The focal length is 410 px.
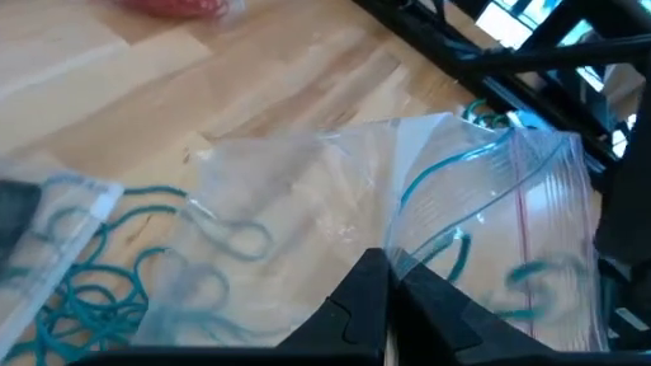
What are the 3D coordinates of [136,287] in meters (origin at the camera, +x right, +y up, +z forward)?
(-0.105, -0.058, 0.228)

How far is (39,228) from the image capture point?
0.729 ft

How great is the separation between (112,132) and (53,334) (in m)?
0.13

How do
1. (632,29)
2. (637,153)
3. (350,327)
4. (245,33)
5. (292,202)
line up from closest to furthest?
(350,327), (637,153), (292,202), (245,33), (632,29)

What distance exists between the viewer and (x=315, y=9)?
18.39 inches

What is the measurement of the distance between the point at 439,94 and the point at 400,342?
43.0 cm

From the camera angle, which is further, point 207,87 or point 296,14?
point 296,14

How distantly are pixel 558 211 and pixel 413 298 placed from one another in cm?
33.5

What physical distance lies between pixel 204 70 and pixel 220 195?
12.2cm

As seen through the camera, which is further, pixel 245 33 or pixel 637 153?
pixel 245 33

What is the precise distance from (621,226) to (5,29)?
0.37 m

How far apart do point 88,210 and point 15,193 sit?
35mm

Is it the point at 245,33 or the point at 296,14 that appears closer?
the point at 245,33

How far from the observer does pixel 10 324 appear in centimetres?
19.3

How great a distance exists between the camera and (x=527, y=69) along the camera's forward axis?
0.46m

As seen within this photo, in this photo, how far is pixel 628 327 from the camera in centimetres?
54.4

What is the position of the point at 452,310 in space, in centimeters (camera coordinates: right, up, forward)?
(2.1, -2.2, 6.8)

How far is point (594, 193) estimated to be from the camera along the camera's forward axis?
47.2 centimetres

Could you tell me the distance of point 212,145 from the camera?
0.30 meters

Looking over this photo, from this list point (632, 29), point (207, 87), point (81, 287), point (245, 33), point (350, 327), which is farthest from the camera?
point (632, 29)

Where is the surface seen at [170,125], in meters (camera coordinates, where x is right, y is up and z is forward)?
(-0.112, 0.042, 0.302)

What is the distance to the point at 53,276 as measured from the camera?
0.21 m

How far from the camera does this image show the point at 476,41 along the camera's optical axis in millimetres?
552
